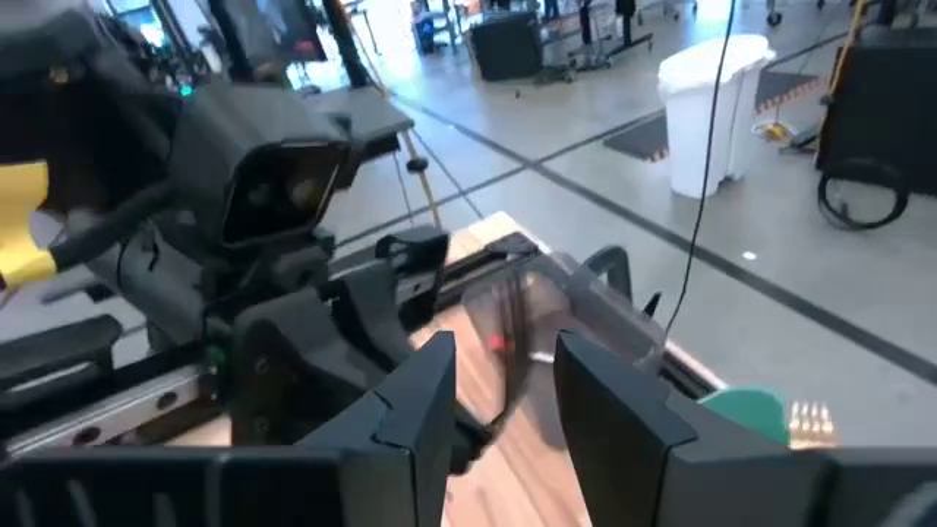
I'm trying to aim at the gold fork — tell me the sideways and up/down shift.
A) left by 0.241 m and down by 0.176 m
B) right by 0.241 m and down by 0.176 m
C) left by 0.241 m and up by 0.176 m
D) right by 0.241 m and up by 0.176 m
B
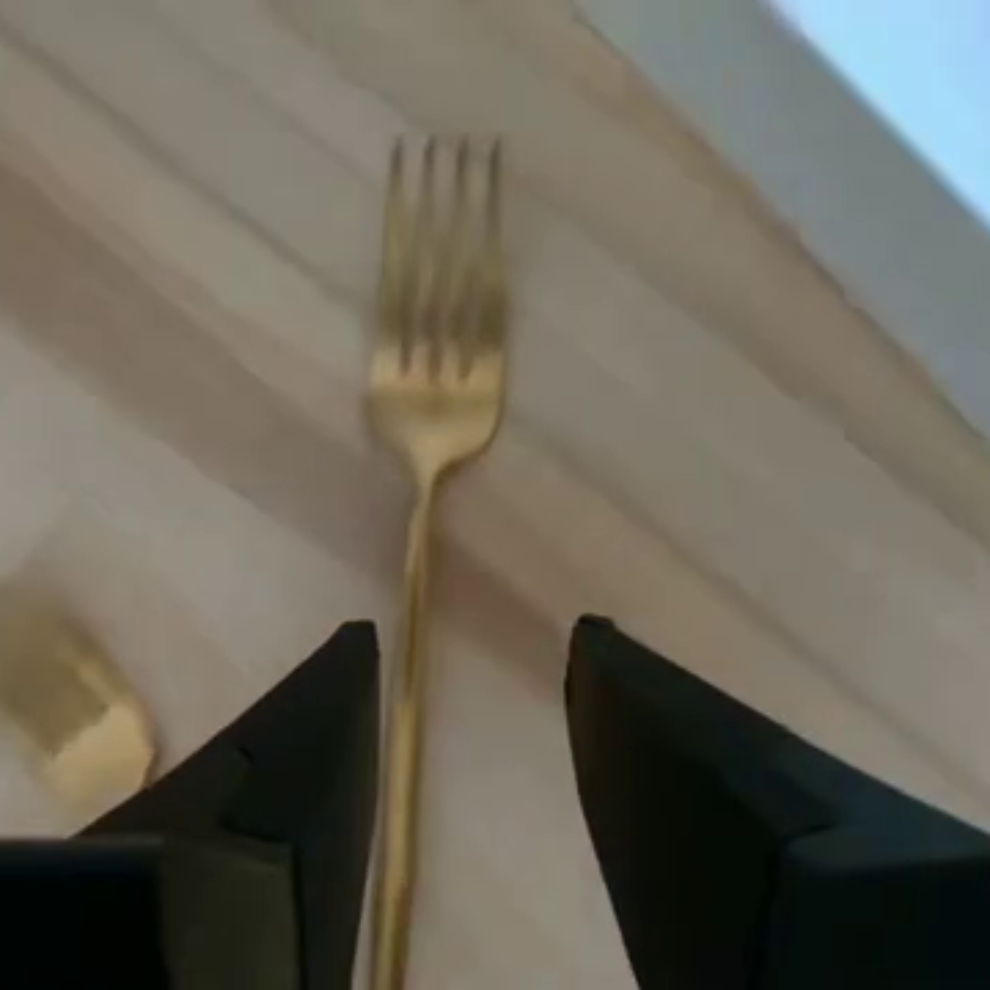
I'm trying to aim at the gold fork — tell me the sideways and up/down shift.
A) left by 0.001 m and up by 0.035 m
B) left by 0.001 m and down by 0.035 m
A
